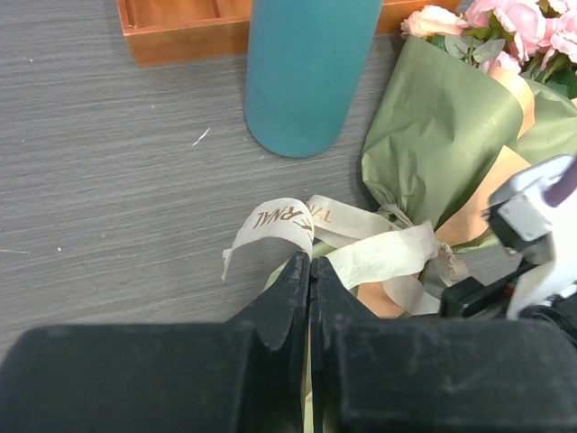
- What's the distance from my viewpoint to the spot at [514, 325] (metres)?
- It's roughly 0.034 metres from the lens.
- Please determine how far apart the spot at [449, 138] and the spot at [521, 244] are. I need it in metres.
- approx 0.160 metres
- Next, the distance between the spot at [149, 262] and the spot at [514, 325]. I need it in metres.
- Around 0.351 metres, point to point.
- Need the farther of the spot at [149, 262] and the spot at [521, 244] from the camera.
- Probably the spot at [149, 262].
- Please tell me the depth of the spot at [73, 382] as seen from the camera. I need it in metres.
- 0.032 metres.
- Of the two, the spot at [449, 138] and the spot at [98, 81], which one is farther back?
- The farther one is the spot at [98, 81].
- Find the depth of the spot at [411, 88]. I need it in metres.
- About 0.339 metres from the camera.
